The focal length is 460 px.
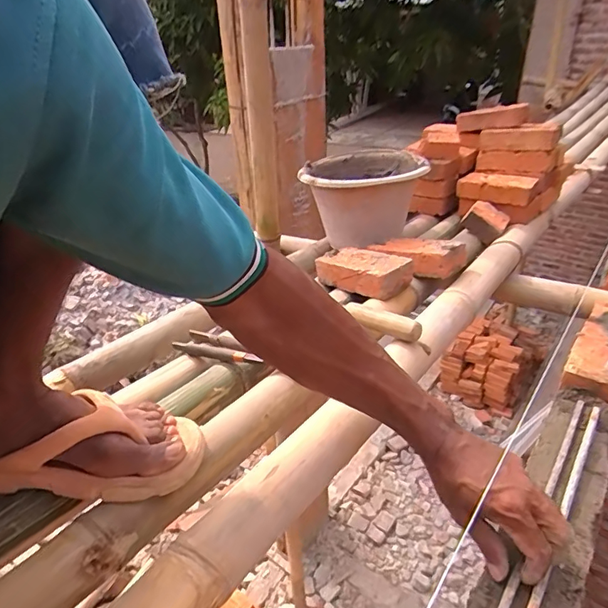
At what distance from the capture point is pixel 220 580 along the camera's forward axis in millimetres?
367

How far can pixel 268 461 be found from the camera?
1.458ft

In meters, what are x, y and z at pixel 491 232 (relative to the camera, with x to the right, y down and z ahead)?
(0.388, -0.147, 0.954)

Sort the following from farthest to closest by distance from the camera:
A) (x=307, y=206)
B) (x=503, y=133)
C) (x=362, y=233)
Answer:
(x=307, y=206), (x=503, y=133), (x=362, y=233)

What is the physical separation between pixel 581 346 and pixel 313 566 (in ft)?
6.970

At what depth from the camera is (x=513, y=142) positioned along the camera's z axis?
1.035 metres

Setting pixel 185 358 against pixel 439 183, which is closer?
pixel 185 358

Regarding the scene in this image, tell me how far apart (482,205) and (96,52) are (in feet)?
2.964

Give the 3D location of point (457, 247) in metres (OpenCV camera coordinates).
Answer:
(0.255, -0.093, 0.764)

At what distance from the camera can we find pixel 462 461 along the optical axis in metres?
0.420

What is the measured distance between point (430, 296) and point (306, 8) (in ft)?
3.771

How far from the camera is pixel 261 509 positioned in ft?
1.350

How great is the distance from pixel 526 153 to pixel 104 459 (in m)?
1.018

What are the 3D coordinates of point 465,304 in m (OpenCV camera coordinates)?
(0.249, 0.000, 0.711)

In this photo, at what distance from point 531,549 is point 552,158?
86.4 cm

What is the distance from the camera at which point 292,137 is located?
4.857 ft

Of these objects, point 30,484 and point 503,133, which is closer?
point 30,484

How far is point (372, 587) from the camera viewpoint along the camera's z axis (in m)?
2.279

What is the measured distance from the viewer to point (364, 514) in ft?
8.547

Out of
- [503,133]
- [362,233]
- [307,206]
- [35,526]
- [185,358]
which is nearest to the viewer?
[35,526]

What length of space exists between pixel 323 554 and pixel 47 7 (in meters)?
2.638

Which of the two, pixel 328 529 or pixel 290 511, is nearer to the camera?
pixel 290 511

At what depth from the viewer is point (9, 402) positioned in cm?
42.4
